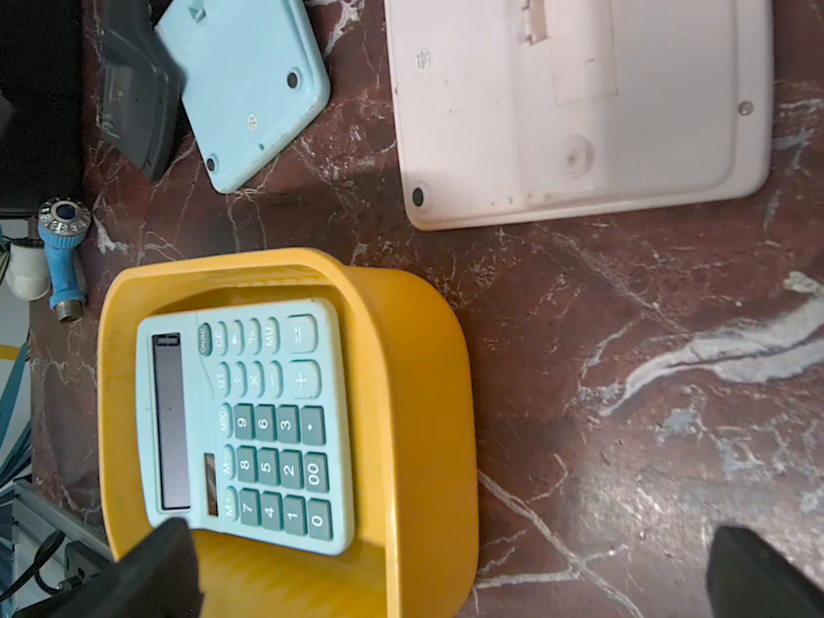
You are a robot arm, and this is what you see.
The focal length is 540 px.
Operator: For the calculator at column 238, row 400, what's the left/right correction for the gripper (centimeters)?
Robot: Relative to the jaws, the side-to-side position of the calculator at column 238, row 400 is 11.9cm left.
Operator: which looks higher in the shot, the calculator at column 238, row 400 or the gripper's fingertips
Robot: The calculator at column 238, row 400 is higher in the shot.
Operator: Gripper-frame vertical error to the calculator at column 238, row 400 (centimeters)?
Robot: In gripper coordinates, the vertical correction needed to align with the calculator at column 238, row 400 is 11.9cm down.
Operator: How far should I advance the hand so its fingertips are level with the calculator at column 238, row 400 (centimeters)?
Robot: Depth-wise, along the approach, the calculator at column 238, row 400 lies in front of the fingers by 17.1cm.
